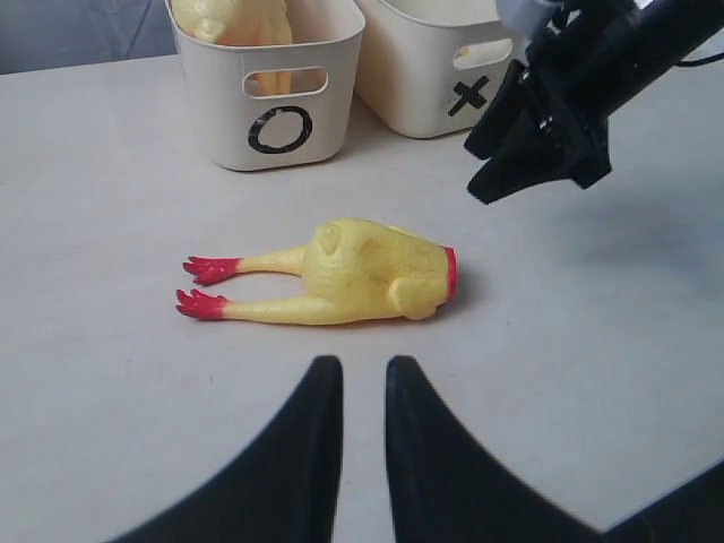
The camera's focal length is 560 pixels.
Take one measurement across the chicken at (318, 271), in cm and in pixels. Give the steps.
Real size ≈ 22.8 cm
Endpoints: (189, 271), (456, 271)
Apparent size = 456 - 189 = 267 px
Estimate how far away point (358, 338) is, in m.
0.455
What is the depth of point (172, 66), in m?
0.723
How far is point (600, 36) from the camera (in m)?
0.363
